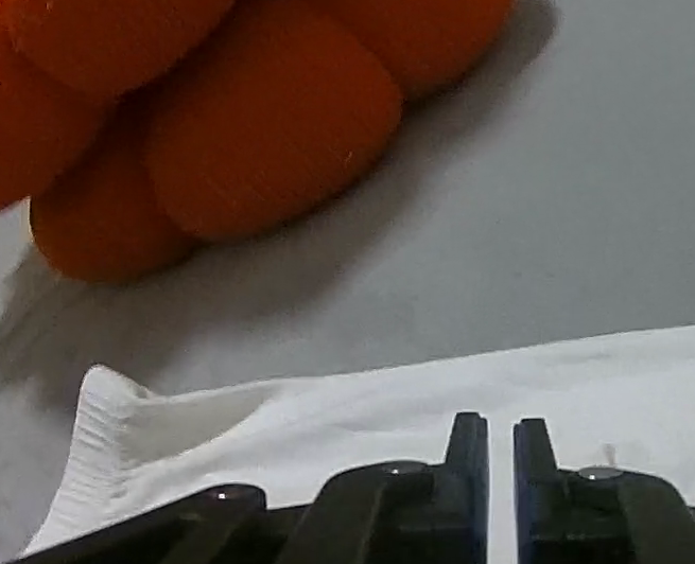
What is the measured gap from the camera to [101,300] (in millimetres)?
448

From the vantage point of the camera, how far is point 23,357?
457 mm

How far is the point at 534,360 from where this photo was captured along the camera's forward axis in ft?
0.76

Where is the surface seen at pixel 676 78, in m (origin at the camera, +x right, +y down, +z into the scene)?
(0.134, -0.084, 0.297)

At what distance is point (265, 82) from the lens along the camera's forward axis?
0.34m

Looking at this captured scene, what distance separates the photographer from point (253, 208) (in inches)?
13.62

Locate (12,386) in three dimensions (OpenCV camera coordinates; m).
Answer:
(-0.203, 0.063, 0.441)

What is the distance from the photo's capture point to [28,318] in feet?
1.64

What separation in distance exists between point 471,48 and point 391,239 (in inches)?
4.30

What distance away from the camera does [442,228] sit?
312 mm

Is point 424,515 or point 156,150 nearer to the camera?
point 424,515

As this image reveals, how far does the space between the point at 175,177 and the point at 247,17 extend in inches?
3.17

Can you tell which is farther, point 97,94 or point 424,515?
point 97,94

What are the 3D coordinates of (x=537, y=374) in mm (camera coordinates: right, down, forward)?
(55, 28, 226)

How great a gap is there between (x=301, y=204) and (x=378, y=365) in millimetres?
102

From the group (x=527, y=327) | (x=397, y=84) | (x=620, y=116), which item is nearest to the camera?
(x=527, y=327)

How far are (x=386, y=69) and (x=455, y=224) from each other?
90 millimetres

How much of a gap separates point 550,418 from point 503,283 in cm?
7.0

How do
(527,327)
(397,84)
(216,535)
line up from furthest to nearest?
(397,84)
(527,327)
(216,535)

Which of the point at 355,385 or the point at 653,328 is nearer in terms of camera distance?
the point at 653,328

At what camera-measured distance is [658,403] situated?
0.19 metres

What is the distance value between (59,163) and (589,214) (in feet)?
0.76

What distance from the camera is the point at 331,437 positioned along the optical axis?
0.821ft
